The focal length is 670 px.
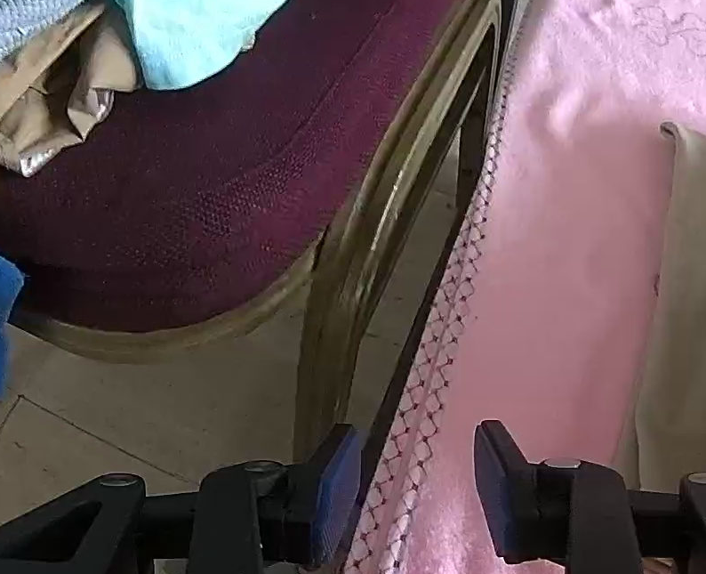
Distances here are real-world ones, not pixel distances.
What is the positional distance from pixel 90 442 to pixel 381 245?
0.464 meters

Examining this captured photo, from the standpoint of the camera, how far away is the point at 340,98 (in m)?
0.273

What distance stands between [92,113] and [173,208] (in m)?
0.054

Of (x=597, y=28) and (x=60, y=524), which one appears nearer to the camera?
(x=60, y=524)

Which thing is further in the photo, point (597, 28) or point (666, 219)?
point (597, 28)

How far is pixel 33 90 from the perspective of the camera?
0.740 feet

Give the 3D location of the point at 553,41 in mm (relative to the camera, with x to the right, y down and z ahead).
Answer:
(125, -157, 387)

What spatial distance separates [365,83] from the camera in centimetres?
28.7

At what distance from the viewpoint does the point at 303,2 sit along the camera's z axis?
308 mm

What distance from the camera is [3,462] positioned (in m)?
0.602

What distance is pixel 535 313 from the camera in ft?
0.877

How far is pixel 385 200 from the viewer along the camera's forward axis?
11.16 inches

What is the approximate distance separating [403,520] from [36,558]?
0.157 meters

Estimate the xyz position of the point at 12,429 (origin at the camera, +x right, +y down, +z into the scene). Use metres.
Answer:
(-0.362, 0.149, 0.624)

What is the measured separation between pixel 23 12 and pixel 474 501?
0.742ft

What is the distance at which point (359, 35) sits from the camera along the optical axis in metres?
0.297

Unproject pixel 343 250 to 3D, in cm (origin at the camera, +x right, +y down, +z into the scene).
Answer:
(-0.4, -1.6, 28.4)

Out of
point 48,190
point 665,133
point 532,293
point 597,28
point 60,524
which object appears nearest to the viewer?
point 60,524

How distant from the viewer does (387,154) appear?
0.971ft

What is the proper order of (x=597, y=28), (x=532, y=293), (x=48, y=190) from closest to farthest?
1. (x=48, y=190)
2. (x=532, y=293)
3. (x=597, y=28)

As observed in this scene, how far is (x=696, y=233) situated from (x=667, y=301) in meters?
0.046

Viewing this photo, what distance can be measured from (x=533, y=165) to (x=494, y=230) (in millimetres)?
51

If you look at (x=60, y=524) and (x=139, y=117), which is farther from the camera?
(x=139, y=117)
